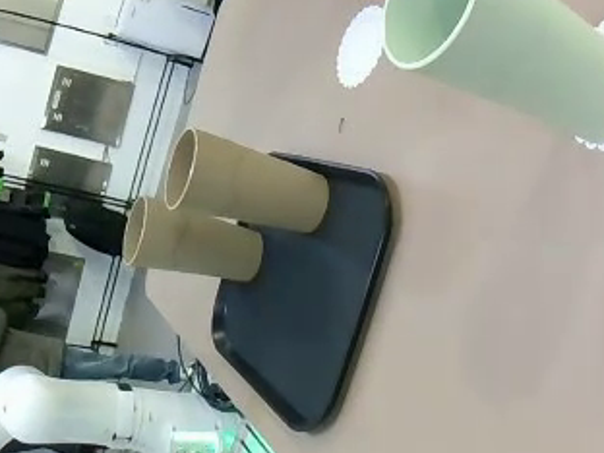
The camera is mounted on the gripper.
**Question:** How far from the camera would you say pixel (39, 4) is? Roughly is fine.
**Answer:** approximately 13 feet

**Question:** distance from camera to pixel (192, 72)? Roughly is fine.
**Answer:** approximately 15 feet

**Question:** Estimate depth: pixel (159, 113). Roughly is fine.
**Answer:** approximately 15 feet

